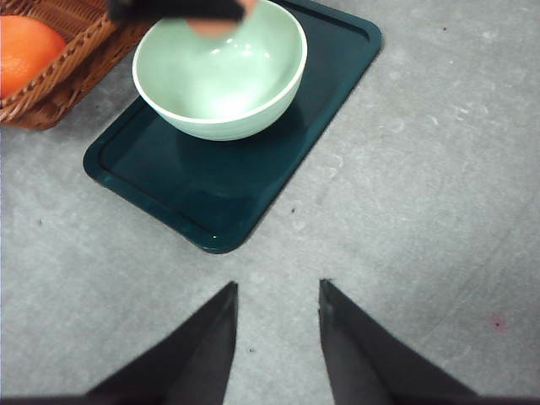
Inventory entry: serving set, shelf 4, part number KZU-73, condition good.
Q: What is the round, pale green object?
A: A bowl
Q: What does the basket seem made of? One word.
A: Wicker
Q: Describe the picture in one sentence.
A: A pale green bowl sits on a dark teal tray on a grey surface, beside a woven basket holding something orange, with dark gripper fingers at the bottom edge.
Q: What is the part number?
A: KZU-73
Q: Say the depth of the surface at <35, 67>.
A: 30.7 cm
